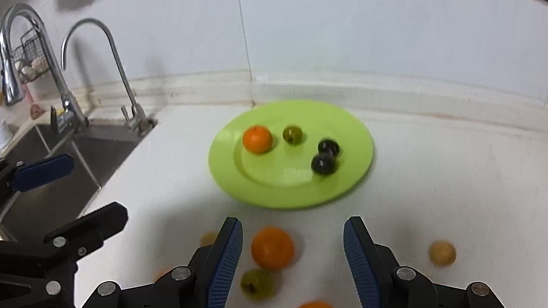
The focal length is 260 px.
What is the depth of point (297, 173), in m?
0.325
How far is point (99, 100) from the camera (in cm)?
56.5
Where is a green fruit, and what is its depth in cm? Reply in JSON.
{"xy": [257, 282], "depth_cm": 20.1}
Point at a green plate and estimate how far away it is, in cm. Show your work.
Pixel: (353, 136)
Endpoints: (208, 155), (373, 155)
Apparent size = 373 - 208 = 165 px
Actual size ≈ 21.6 cm
Depth = focal length × actual size / apparent size = 260 × 21.6 / 165 = 34.0 cm
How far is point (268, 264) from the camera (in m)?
0.216
